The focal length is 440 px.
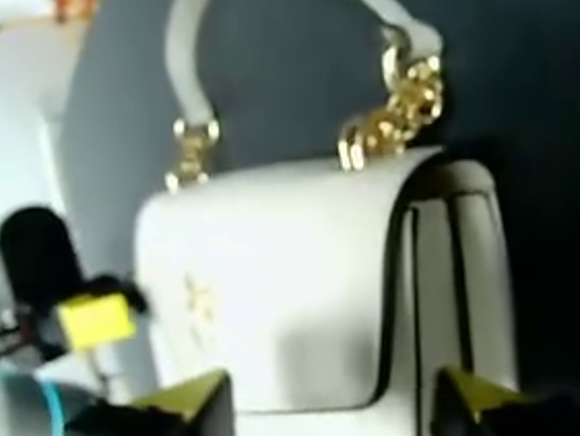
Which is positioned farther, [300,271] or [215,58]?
[215,58]

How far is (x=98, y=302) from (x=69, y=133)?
0.605m

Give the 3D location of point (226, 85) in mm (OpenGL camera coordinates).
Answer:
(-36, 71, -230)

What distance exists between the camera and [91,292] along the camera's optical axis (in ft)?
0.972

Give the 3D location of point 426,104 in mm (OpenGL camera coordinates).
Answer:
(40, 34, -123)

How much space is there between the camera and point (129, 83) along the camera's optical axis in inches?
14.54

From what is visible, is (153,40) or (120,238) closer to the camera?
(153,40)

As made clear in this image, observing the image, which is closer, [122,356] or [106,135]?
[106,135]

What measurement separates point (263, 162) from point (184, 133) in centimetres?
5.8

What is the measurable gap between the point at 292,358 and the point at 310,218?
41mm

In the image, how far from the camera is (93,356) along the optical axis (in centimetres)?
225.9

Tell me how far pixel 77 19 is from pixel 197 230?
325.8 cm

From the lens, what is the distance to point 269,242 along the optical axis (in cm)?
12.6

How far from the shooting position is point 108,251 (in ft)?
1.983

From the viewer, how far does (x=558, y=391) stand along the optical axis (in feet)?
0.370

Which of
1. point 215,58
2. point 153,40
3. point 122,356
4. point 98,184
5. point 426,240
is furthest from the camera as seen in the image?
point 122,356

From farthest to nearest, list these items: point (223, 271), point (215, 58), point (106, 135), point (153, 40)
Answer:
1. point (106, 135)
2. point (153, 40)
3. point (215, 58)
4. point (223, 271)

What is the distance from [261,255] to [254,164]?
0.330 feet

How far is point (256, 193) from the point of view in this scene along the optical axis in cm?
13.7

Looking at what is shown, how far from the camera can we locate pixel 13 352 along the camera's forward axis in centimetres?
28.2

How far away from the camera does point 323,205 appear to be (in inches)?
4.39

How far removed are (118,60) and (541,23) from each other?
387 millimetres

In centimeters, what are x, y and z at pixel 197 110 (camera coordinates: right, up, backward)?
(-5.4, 6.2, -24.6)
